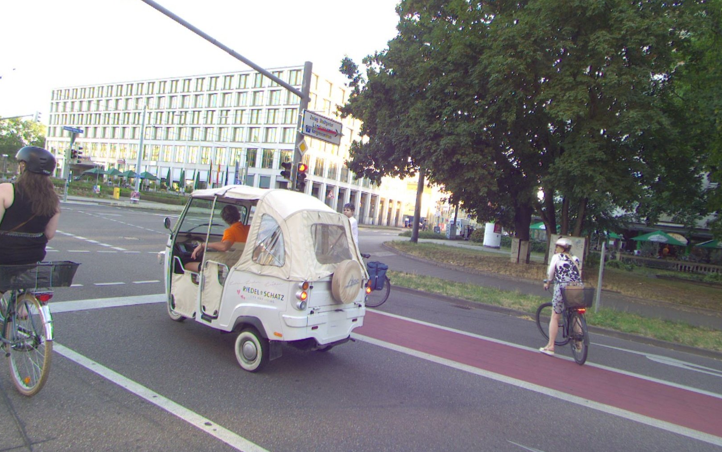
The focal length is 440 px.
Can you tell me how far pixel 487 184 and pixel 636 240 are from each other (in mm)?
33405

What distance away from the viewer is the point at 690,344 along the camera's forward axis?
839 centimetres

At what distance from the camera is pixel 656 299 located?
13.6 meters

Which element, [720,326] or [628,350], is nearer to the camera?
[628,350]

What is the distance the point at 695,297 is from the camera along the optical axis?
1426cm

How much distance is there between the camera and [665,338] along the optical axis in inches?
339

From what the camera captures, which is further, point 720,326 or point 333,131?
point 333,131

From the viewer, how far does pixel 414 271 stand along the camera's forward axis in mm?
15476

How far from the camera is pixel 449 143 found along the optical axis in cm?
1345

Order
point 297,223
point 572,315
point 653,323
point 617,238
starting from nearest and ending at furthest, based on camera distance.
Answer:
point 297,223
point 572,315
point 653,323
point 617,238

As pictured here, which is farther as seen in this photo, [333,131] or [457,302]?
[333,131]

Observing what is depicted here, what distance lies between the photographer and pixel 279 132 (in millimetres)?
70607

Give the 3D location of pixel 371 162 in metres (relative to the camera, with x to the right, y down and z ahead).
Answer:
(0.47, -2.61, 18.80)

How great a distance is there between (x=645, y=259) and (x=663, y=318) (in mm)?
29033

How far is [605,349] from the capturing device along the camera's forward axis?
7465 mm

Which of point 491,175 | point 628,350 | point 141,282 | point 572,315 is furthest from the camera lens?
point 491,175

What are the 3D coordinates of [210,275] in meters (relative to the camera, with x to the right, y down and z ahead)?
(-1.58, 0.50, 4.66)

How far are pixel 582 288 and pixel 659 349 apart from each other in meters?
3.45

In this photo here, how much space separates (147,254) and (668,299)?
15625 mm

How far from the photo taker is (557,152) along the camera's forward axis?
15.5 metres

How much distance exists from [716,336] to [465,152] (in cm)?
770

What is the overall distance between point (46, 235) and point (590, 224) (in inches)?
1411

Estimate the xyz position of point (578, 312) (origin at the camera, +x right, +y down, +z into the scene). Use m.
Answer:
(3.00, 1.15, 6.05)
